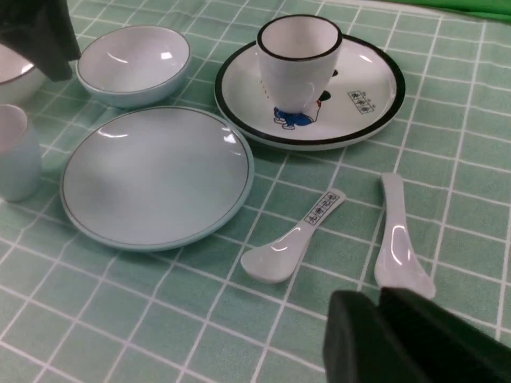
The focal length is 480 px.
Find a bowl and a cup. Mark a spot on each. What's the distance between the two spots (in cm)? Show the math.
Bowl: pixel (133, 63), depth ≈ 58.1 cm
Cup: pixel (298, 41), depth ≈ 47.2 cm
Gap in the image plane ≈ 17.5 cm
Depth gap = 58.1 - 47.2 = 10.9 cm
Straight-line distance = √(gap in the image plane² + depth gap²) = √(17.5² + 10.9²) = 20.6 cm
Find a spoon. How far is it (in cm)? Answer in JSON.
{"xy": [270, 261], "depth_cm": 38.1}
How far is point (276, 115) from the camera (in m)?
0.502
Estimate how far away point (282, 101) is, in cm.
48.6
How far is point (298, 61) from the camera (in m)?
0.429
